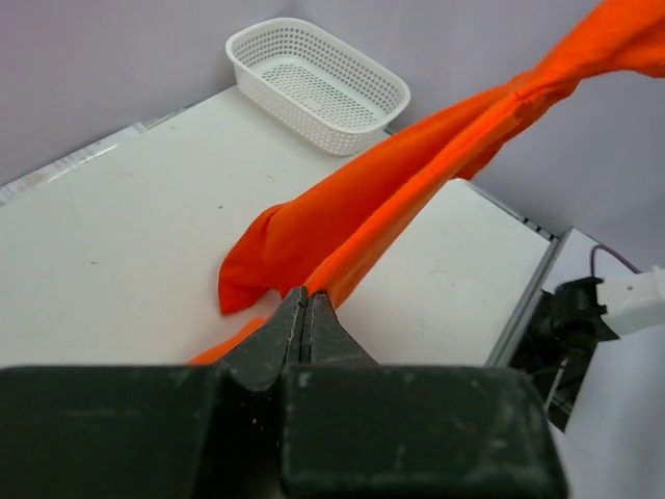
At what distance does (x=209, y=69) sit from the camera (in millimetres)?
822

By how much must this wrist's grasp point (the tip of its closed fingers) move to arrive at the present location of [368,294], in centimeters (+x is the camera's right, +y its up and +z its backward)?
(7.4, -4.8, -49.3)

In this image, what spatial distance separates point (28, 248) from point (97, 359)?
7.97 inches

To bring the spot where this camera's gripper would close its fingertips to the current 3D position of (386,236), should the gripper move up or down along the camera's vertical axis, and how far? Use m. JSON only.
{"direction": "up", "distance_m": 0.024}

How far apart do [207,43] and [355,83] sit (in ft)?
1.042

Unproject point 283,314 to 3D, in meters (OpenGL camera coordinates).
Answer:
(-0.012, -0.017, -0.116)

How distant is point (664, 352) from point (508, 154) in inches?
17.33

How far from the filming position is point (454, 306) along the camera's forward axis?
66.2 centimetres

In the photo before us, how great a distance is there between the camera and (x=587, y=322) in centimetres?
53.2

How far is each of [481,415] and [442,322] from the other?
2.099 feet

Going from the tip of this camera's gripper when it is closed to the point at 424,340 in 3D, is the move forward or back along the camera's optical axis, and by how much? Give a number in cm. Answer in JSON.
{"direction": "forward", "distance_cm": 46.9}

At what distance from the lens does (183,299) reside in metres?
0.580

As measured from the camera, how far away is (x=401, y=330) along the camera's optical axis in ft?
2.035

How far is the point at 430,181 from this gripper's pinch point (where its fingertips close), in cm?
6.8

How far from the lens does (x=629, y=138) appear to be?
662 millimetres

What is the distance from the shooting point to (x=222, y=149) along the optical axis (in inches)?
29.42

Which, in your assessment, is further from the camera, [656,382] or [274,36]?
[274,36]

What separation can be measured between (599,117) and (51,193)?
0.892 metres

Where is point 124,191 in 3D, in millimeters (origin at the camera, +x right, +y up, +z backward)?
(-325, 100, -658)

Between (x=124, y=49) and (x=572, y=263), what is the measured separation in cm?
86.6

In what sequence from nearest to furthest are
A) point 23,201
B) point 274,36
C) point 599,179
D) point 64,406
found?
point 64,406 → point 23,201 → point 599,179 → point 274,36

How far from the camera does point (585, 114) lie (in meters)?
0.678

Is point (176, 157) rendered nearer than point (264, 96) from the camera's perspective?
Yes

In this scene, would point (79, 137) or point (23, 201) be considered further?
point (79, 137)

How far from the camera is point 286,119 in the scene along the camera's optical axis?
2.579 ft

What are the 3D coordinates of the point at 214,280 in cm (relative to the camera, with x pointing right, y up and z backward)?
(-16.3, -4.0, -60.6)

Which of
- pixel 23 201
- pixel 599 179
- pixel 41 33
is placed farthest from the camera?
pixel 599 179
